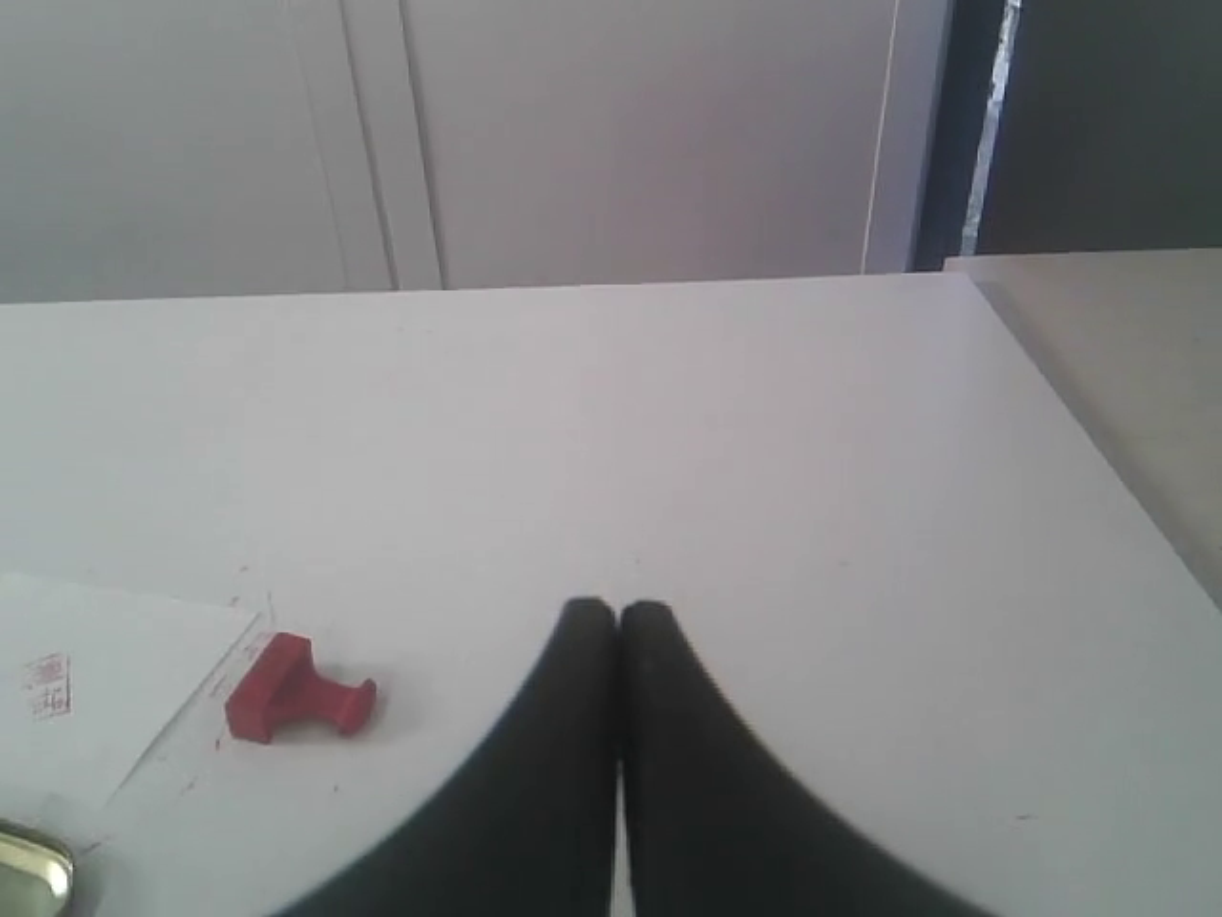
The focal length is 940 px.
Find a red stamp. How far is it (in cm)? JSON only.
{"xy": [296, 694], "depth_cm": 38.4}
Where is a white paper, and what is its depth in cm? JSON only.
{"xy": [96, 669], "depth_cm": 40.9}
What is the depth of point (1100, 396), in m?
0.564
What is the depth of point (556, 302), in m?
0.687
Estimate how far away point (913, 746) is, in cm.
35.9
